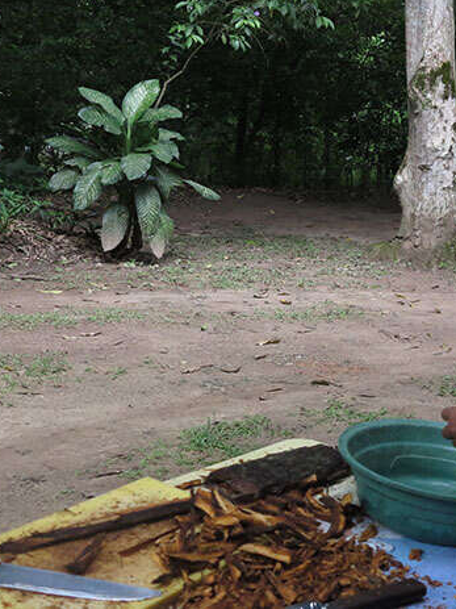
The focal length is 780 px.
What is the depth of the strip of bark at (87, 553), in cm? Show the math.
Endpoints: (104, 536), (69, 573)
True size ≈ 10.8 cm
Size in pixels = √((104 - 69)² + (573 - 536)²) = 51 px
Depth = focal length × true size / size in pixels = 780 × 10.8 / 51 = 165.2 cm
